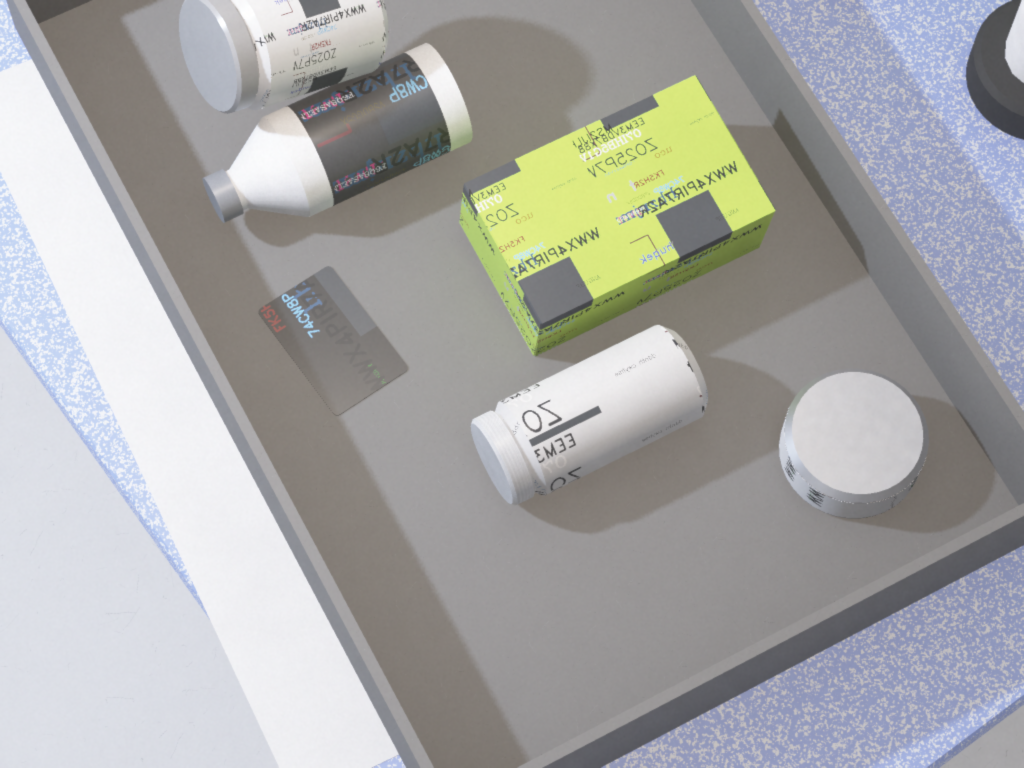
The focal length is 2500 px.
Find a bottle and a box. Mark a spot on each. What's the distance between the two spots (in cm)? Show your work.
Bottle: pixel (346, 139), depth: about 150.4 cm
Box: pixel (615, 215), depth: about 148.4 cm
Difference across the image: about 16.7 cm
Depth difference = 150.4 - 148.4 = 2.0 cm
Distance = sqrt(difference across the image^2 + depth difference^2) = sqrt(16.7^2 + 2.0^2) = 16.8 cm
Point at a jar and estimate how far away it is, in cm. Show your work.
Position in the image: (278, 47)
Edge pixels: (184, 57), (383, 57)
Apparent size = 383 - 184 = 199 px
Actual size: about 11.8 cm
Depth = focal length * actual size / apparent size = 2500 * 11.8 / 199 = 148.2 cm
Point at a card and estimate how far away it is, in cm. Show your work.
Position in the image: (333, 340)
Edge pixels: (298, 365), (367, 314)
Apparent size = sqrt((367 - 298)^2 + (365 - 314)^2) = 86 px
Actual size: about 5.3 cm
Depth = focal length * actual size / apparent size = 2500 * 5.3 / 86 = 154.1 cm
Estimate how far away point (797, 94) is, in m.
1.518
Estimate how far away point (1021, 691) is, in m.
1.445
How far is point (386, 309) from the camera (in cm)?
153.0
